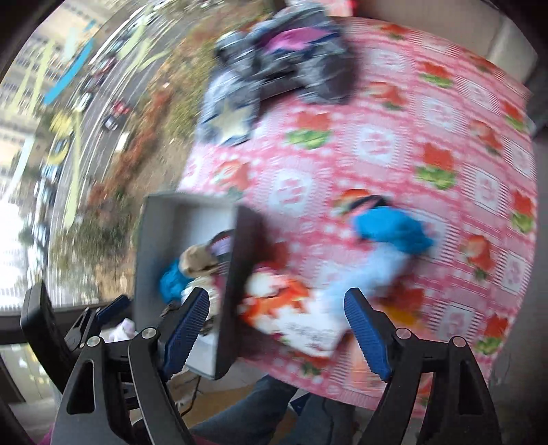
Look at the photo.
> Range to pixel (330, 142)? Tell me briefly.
From the lens, pixel (330, 142) is about 33.8 cm away.
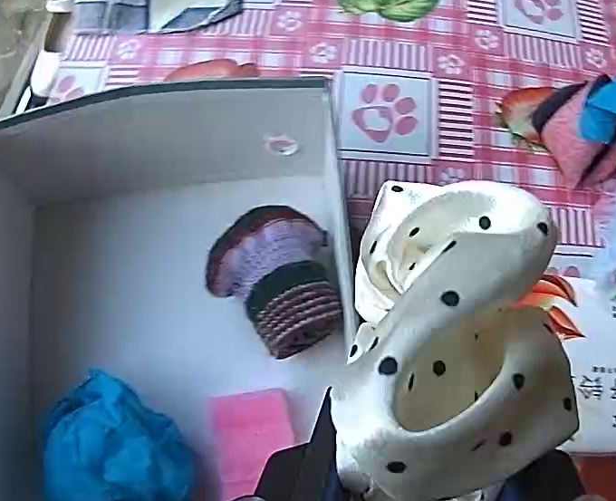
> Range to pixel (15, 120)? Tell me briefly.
From the lens, pixel (15, 120) is about 26.3 cm away.
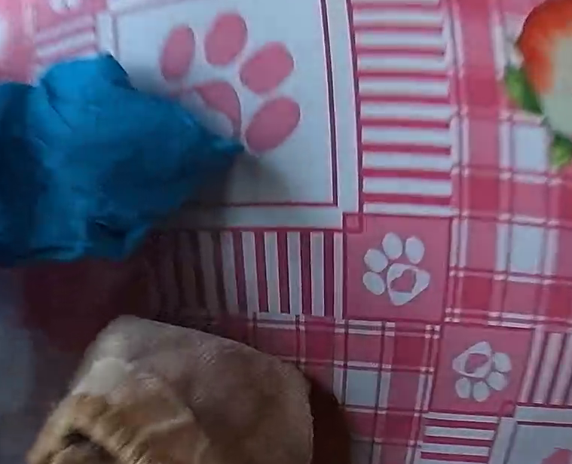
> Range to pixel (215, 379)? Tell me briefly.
From the lens, pixel (215, 379) is about 10.2 cm away.
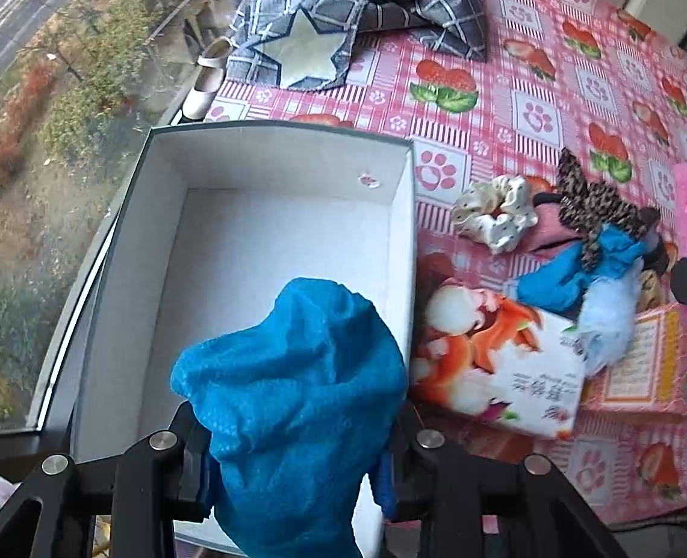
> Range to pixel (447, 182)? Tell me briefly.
From the lens, pixel (447, 182) is about 35.0 cm away.
